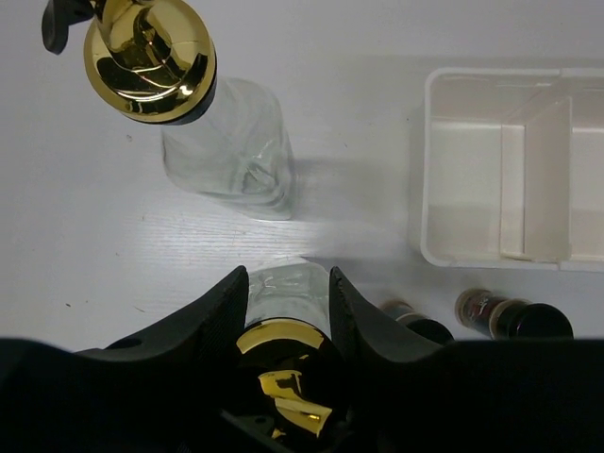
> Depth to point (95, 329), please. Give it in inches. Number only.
14.1
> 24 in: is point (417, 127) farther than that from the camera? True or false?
False
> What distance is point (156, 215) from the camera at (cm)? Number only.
36.1
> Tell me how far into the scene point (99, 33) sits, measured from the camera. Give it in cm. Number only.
9.1
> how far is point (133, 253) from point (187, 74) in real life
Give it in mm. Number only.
299
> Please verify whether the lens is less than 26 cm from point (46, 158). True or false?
False
